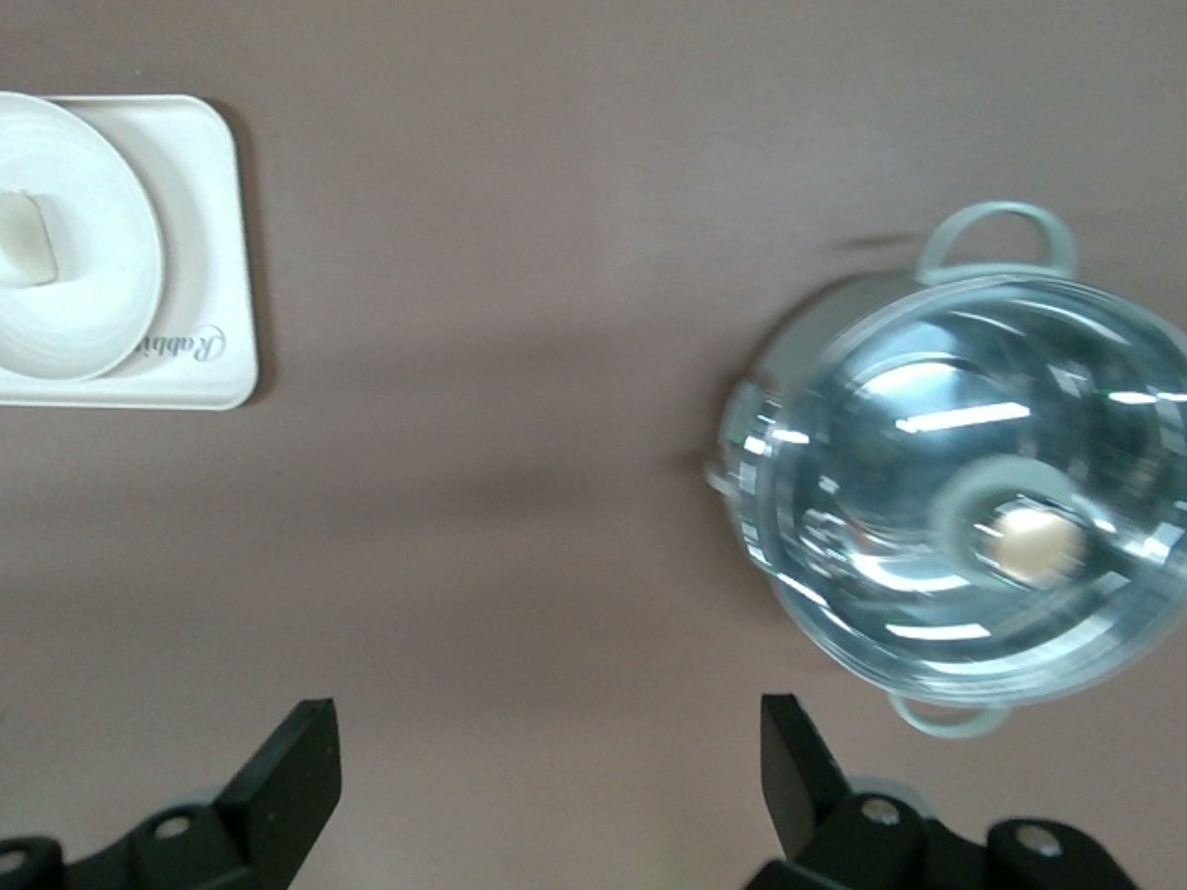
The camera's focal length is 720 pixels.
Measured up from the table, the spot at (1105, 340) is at 11.8 cm.
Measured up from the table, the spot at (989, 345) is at 4.7 cm.
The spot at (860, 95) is 0.0 cm above the table.
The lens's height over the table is 51.2 cm.
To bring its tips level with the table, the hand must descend 36.9 cm.
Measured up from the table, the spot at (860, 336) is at 12.7 cm.
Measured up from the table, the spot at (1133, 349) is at 12.2 cm.
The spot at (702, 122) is 0.0 cm above the table.
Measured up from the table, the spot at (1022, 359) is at 5.7 cm.
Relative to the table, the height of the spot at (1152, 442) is 10.1 cm.
